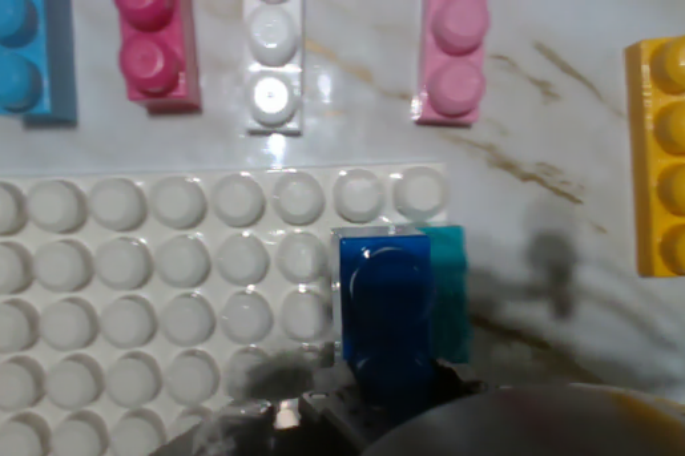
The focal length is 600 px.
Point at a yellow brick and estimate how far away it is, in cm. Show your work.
Pixel: (665, 59)
Edge pixels: (663, 39), (663, 275)
Apparent size = 275 - 39 = 236 px
Physical size ≈ 12.4 cm
Depth = focal length · physical size / apparent size = 600 · 12.4 / 236 = 31.5 cm
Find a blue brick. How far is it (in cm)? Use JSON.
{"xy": [27, 67], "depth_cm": 29.2}
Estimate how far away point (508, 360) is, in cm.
35.1
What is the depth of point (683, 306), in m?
0.346
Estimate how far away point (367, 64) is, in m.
0.340
